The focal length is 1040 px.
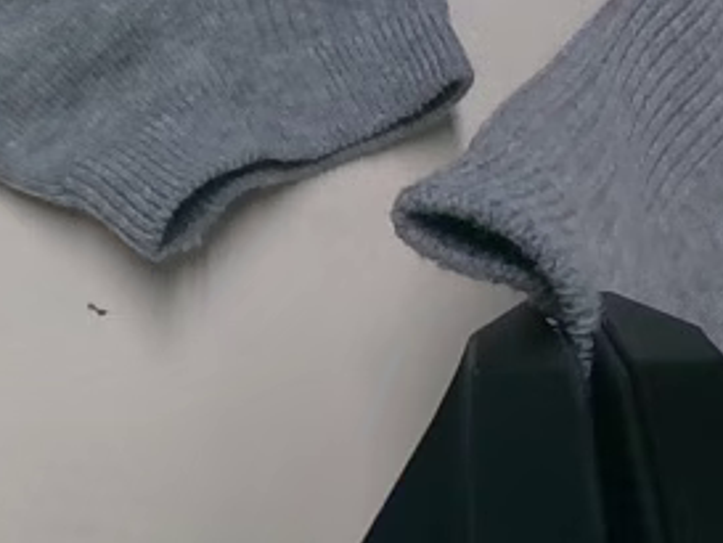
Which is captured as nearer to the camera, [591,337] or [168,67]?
[591,337]

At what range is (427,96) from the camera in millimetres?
170

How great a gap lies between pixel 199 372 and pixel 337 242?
0.03 meters

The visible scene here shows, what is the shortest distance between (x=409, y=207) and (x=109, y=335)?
8.1 centimetres

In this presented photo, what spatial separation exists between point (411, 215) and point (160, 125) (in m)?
0.08

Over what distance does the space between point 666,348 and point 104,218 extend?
0.10 meters

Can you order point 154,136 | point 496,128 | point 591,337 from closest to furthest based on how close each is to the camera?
point 591,337 < point 496,128 < point 154,136

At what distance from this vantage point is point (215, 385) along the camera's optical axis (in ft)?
0.54

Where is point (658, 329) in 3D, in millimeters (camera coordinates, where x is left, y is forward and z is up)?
(-24, 80, -5)

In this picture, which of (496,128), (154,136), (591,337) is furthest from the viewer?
(154,136)

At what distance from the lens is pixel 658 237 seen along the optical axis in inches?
5.18

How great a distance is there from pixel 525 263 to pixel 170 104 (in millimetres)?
93

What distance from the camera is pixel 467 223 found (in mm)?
92

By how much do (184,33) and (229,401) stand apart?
0.196 ft

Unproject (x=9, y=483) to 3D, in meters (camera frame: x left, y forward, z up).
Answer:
(0.049, 0.155, -0.030)

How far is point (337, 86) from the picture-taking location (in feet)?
0.56

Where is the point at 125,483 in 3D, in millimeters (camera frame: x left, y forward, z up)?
(34, 158, -31)

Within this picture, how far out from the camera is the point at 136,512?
0.514 feet

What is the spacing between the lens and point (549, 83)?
0.375 ft

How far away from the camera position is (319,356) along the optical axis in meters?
0.17

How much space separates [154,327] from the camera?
0.16m

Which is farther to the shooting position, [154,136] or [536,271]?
[154,136]
